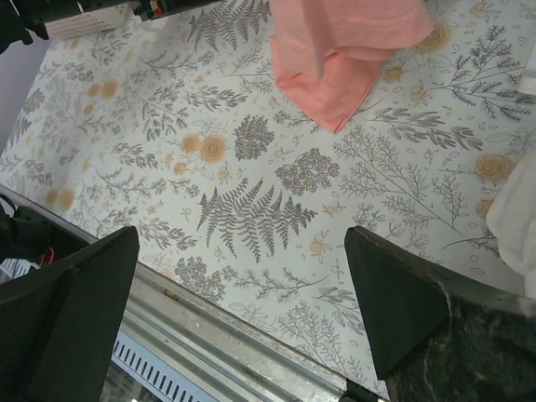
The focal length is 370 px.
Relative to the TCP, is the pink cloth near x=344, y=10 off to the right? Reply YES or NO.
YES.
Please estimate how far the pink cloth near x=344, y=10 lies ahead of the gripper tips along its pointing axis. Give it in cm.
About 16.2 cm.
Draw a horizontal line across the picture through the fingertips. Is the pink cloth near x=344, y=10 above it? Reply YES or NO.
YES.
